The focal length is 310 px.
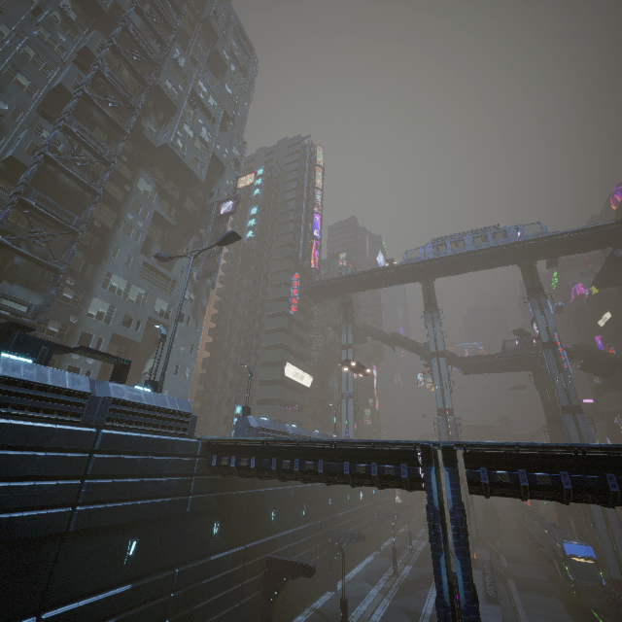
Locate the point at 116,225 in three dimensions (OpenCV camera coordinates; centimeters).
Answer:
(-1927, -841, 3075)

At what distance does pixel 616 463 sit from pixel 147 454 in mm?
19373

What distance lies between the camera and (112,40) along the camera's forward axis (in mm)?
30156

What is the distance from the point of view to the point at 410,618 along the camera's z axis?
82.7 feet

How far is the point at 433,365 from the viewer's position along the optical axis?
165 feet

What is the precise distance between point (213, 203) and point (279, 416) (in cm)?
3246

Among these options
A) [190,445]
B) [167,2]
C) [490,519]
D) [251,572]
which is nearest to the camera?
[190,445]

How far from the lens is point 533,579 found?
3919 centimetres

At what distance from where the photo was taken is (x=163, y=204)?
3684 centimetres

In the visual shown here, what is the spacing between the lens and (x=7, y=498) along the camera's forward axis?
10.3 metres

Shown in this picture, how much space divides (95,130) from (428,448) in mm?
37115

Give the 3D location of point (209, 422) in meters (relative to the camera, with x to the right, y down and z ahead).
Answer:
(-15.96, 17.49, 48.88)

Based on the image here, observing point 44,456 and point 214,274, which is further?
point 214,274

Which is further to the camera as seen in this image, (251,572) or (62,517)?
(251,572)

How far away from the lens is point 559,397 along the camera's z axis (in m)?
42.0

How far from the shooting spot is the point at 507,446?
1409 centimetres

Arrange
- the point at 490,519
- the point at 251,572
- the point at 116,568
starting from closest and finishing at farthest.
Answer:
the point at 116,568 < the point at 251,572 < the point at 490,519

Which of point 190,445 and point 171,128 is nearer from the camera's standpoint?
point 190,445

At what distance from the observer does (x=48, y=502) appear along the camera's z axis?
11.3m

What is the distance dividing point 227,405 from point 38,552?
1633 inches

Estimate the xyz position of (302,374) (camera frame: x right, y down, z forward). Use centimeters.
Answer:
(-148, 1140, 5572)

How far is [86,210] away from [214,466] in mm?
23332

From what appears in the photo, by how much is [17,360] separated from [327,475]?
46.1 ft
